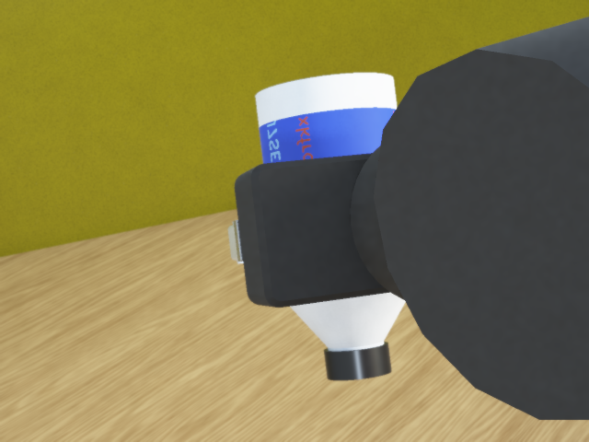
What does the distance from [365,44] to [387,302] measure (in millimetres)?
2627

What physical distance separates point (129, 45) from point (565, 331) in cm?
262.3

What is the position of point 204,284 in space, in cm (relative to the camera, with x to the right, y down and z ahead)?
(-23.8, 17.0, 249.3)

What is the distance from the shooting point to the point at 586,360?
187 mm

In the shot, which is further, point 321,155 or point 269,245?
point 321,155

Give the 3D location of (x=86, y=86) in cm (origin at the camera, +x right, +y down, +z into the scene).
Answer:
(-59.7, -38.8, 269.9)

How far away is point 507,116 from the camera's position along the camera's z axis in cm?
18.4

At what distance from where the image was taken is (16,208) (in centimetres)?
274.3

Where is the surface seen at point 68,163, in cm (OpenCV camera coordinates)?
(-66.3, -16.9, 275.4)

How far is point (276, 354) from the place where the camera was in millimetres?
2124

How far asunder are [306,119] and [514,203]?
22.3 centimetres

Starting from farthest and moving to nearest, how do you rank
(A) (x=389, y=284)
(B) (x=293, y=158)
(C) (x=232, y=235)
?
(B) (x=293, y=158) > (C) (x=232, y=235) > (A) (x=389, y=284)

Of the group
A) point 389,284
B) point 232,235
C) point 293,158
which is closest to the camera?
point 389,284

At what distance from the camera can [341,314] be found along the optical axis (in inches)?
16.09

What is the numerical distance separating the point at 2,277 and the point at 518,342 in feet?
8.501

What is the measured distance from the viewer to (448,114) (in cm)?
19.6

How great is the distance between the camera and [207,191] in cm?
293.9

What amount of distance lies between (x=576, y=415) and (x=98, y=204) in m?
2.714

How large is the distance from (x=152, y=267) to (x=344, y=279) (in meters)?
2.344

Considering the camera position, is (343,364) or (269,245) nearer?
(269,245)

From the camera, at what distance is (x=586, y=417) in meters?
0.191

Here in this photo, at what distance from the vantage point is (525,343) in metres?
0.199

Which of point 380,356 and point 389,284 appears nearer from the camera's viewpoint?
point 389,284
